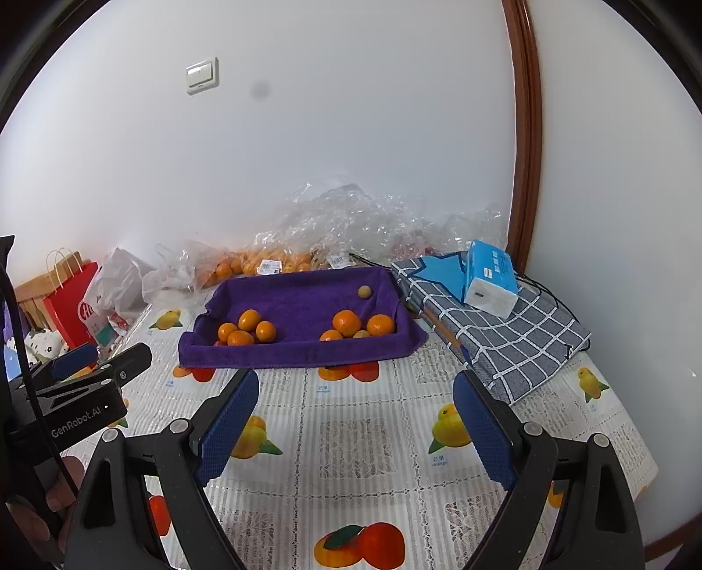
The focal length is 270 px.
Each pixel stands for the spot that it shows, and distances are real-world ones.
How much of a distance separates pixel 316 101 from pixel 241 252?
40.8 cm

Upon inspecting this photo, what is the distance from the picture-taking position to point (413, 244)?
1.961 ft

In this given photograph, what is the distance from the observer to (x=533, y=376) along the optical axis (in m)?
0.29

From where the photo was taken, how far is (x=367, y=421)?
29.3 centimetres

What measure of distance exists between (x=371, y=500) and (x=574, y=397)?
12.11 inches

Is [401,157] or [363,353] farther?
[401,157]

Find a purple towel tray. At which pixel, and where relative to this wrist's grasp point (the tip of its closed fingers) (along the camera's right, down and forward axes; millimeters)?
(303, 290), offset (-105, -54, 399)

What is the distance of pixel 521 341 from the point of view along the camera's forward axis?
0.36m

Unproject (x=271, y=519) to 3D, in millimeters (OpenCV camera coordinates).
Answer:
(-82, 216, 189)

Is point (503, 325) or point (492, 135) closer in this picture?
point (503, 325)

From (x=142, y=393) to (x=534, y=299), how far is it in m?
0.69

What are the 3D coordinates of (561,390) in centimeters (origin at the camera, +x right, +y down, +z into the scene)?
(29.6, 13.3, 29.0)

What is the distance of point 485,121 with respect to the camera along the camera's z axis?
512 millimetres

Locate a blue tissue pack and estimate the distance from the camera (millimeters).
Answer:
[489, 279], 397 millimeters

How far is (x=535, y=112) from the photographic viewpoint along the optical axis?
0.44m

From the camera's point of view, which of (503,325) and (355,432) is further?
(503,325)

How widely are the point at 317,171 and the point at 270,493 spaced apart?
0.61 meters

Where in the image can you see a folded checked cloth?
(505, 333)

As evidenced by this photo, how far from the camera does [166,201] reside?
570 millimetres

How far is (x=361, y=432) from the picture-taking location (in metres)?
0.28
